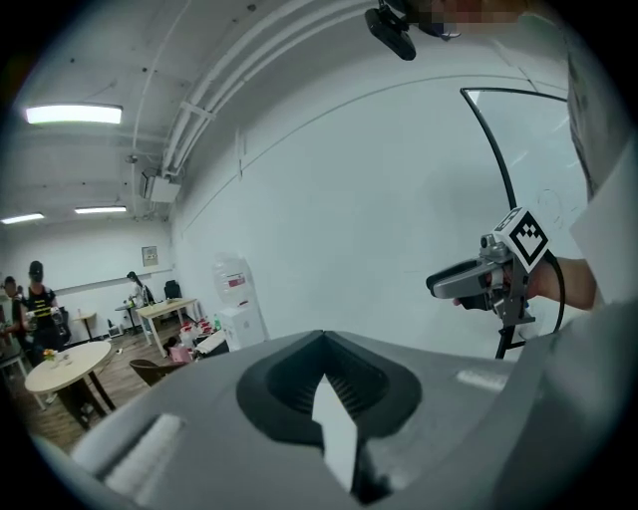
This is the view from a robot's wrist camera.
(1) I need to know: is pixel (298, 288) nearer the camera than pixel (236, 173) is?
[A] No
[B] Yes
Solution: B
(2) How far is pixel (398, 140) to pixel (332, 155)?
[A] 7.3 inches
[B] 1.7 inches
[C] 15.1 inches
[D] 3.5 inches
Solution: C
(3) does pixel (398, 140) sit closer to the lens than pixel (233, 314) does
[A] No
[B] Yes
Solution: B
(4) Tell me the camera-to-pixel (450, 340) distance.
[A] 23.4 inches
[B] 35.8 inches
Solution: A
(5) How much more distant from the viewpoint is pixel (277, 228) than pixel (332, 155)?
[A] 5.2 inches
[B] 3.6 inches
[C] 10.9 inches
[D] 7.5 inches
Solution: C
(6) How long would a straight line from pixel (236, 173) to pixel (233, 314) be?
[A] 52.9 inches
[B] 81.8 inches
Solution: A
